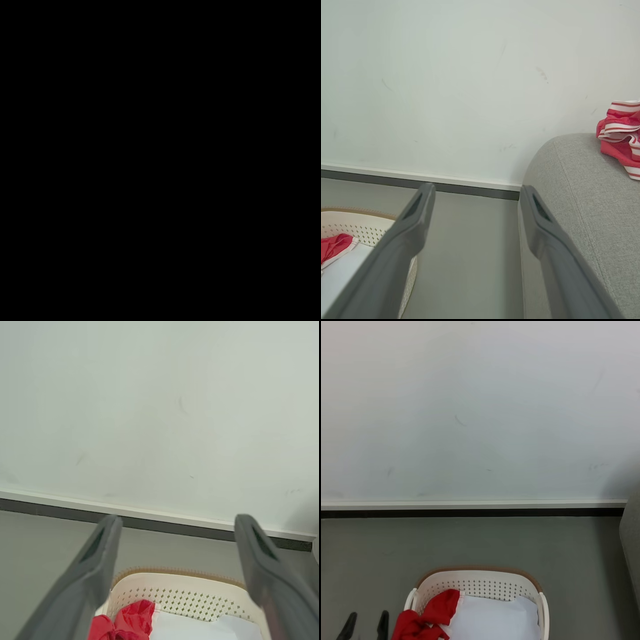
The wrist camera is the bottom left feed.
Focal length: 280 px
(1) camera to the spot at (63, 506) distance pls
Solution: It's about 75.0 cm away.
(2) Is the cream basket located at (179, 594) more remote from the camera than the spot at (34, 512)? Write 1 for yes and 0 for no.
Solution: 0
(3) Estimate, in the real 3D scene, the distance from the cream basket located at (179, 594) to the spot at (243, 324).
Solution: About 53.9 cm apart.
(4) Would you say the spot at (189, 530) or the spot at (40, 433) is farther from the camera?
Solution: The spot at (189, 530), by depth.
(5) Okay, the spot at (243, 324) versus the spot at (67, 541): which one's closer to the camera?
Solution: It looks like the spot at (243, 324) is nearer.
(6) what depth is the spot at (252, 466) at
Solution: Looks like 71.2 cm.
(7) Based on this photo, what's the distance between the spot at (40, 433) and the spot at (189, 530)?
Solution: Estimated: 47.2 cm.
